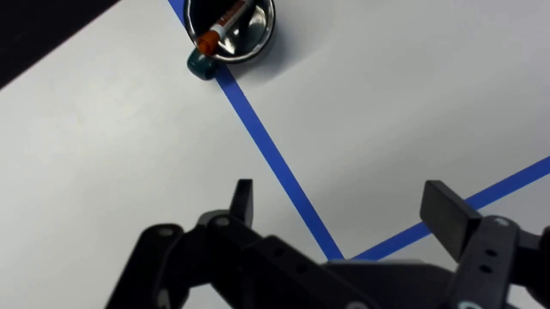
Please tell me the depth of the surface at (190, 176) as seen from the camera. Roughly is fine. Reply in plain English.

From the viewpoint of this photo, the surface at (190, 176) is 19 in away.

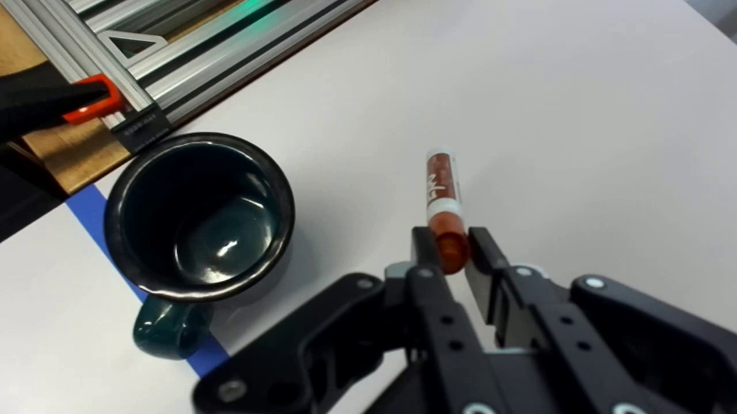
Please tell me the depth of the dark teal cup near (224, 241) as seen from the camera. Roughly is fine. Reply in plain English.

From the viewpoint of this photo, the dark teal cup near (224, 241) is 12 in away.

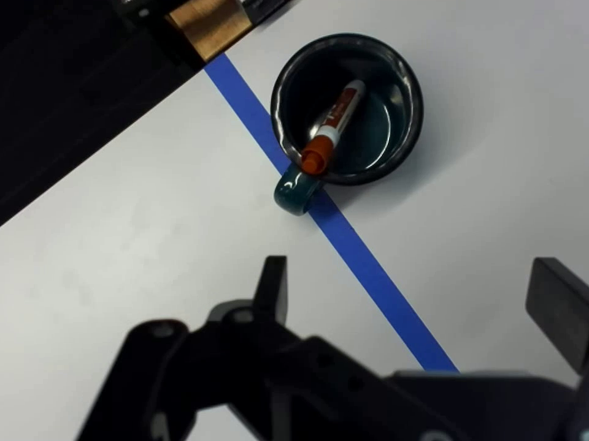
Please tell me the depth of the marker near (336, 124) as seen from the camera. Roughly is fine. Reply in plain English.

From the viewpoint of this photo, the marker near (336, 124) is 12 in away.

